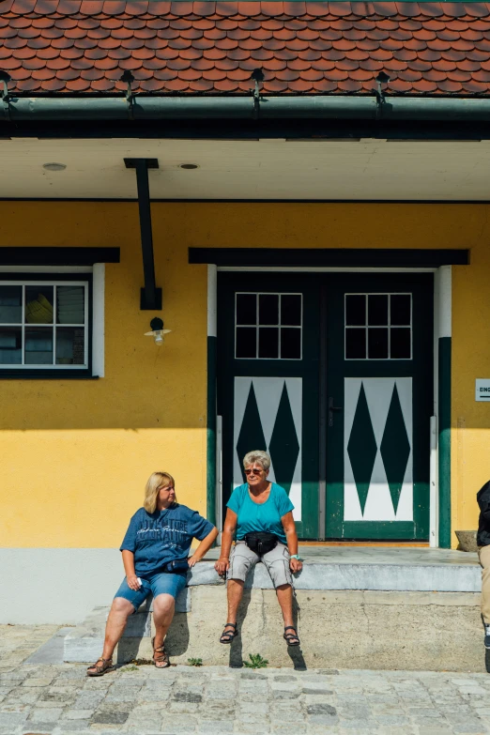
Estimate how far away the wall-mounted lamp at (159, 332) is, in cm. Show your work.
Endpoints: (160, 317), (146, 336)
True size ≈ 18.9 cm
Apparent size = √((160 - 146)² + (336 - 317)²) = 24 px
Focal length ≈ 950 px
Distance = focal length × true size / apparent size = 950 × 18.9 / 24 = 748.1 cm
